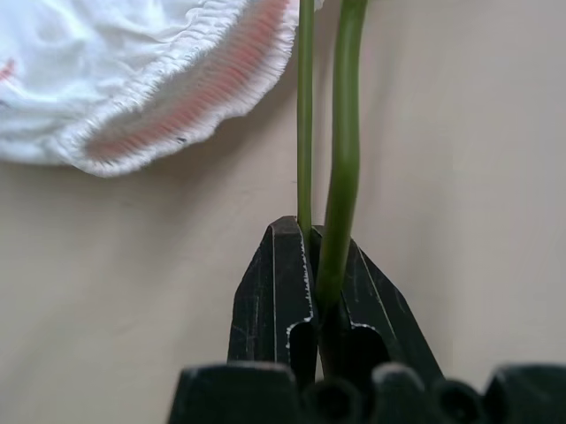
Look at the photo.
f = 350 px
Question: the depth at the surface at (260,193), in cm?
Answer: approximately 12.3cm

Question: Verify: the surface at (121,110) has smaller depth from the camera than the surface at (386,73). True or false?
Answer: true

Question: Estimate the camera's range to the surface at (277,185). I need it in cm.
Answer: approximately 12.4cm

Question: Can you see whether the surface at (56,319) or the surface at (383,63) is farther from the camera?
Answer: the surface at (383,63)

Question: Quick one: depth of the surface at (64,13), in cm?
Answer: approximately 10.9cm

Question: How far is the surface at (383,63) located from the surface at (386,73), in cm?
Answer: approximately 0.4cm

